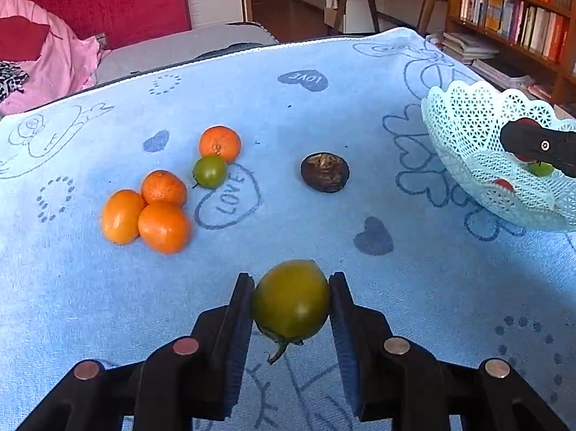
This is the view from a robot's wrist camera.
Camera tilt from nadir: 41 deg
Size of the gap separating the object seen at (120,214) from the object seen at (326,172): 13 centimeters
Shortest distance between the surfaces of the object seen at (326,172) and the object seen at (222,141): 6 centimeters
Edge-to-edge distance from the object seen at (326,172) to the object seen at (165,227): 10 centimeters
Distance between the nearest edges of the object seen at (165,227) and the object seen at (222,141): 7 centimeters
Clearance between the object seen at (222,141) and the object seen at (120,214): 7 centimeters
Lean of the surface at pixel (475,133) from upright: 57 deg
